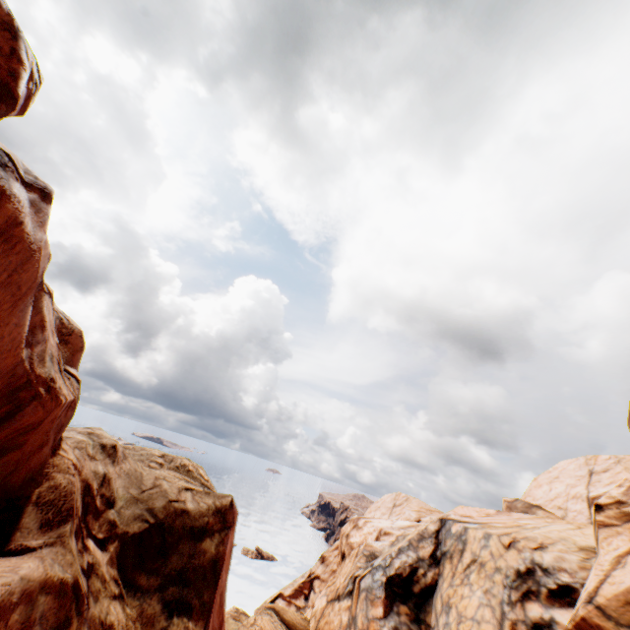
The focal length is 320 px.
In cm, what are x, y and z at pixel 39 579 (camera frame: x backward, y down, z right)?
(-522, 438, -456)

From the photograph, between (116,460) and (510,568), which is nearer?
(116,460)

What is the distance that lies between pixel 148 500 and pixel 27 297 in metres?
8.18

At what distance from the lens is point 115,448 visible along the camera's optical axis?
11.9m

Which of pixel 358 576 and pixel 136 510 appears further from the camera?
pixel 358 576

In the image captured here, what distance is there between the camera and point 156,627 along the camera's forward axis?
776 centimetres

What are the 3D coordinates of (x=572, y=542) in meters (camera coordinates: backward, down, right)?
(-17.56, 12.71, 14.35)

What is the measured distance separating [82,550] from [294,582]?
7526 cm

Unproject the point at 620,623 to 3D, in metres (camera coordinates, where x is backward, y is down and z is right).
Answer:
(-11.86, 11.62, 11.51)

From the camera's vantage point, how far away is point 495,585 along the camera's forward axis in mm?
16516

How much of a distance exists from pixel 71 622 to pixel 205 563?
15.5 feet

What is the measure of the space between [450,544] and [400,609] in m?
5.05

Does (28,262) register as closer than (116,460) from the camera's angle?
Yes

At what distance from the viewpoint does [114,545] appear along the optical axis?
850 cm

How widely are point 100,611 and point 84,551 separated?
50.7 inches

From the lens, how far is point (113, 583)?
7.83 meters

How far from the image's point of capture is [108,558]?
812 centimetres

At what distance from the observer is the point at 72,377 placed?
30.8 ft

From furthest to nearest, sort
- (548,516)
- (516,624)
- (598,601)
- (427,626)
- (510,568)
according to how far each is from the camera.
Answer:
(548,516) → (427,626) → (510,568) → (516,624) → (598,601)

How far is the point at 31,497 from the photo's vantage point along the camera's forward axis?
6.51 metres

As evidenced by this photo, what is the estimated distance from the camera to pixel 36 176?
5797mm

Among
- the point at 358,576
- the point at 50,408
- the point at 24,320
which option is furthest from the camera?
the point at 358,576

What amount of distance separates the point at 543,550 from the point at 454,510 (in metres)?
8.50
